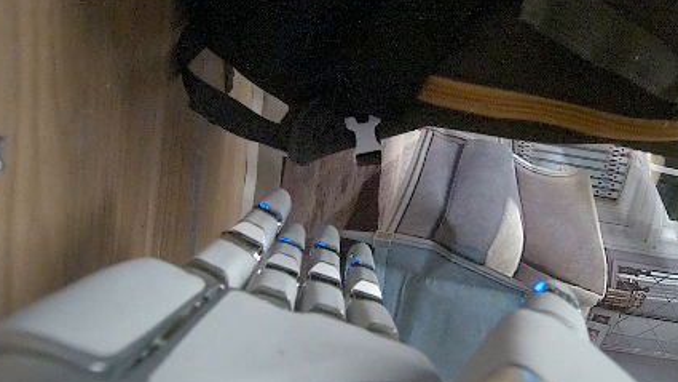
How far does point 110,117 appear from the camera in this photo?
0.214m

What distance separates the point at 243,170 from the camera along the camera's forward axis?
51.9cm

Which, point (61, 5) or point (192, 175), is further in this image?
point (192, 175)

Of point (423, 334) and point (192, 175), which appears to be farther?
point (423, 334)

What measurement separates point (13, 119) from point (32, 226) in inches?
1.64

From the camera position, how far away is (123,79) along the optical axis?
22.3cm

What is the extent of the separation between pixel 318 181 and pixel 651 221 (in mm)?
545

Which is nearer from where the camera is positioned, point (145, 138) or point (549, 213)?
point (145, 138)

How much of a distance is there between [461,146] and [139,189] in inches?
17.57

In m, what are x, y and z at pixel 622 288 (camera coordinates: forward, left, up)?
(0.529, -0.475, -0.149)

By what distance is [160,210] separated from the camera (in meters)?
0.285

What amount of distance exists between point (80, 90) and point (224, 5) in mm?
110

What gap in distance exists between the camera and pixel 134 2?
0.225 metres

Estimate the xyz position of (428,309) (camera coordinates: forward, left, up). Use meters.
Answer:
(0.559, -0.150, -0.182)

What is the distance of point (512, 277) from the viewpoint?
20.71 inches

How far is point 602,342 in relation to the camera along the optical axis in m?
0.559

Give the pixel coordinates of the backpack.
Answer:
(546, 27)

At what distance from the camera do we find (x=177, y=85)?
0.960ft
